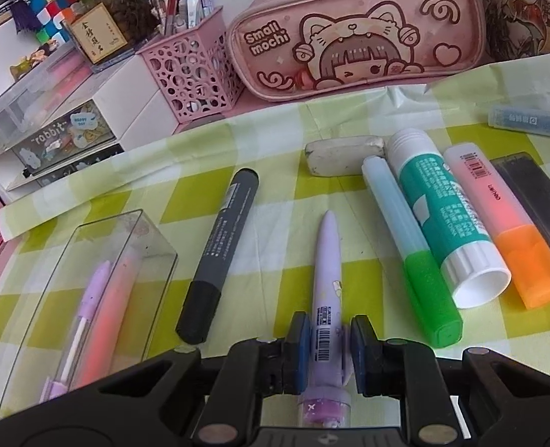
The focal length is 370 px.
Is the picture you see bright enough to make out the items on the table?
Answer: Yes, the scene is lit well enough to make out the items clearly.
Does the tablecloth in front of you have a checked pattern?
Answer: Yes, the tablecloth is checked.
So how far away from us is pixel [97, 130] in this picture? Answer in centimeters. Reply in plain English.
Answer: The distance between the lens and pixel [97, 130] is 30.7 centimeters.
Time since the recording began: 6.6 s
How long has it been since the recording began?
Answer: It has been 6.6 seconds since the recording began.
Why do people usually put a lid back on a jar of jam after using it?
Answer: They do it to keep the jam fresh and stop anything from getting in or spilling out.
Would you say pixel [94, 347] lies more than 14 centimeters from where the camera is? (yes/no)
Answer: Yes
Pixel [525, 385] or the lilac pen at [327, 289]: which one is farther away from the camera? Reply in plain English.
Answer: Between pixel [525, 385] and the lilac pen at [327, 289], the greater distance from the camera belongs to the lilac pen at [327, 289].
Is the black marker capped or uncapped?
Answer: Capped.
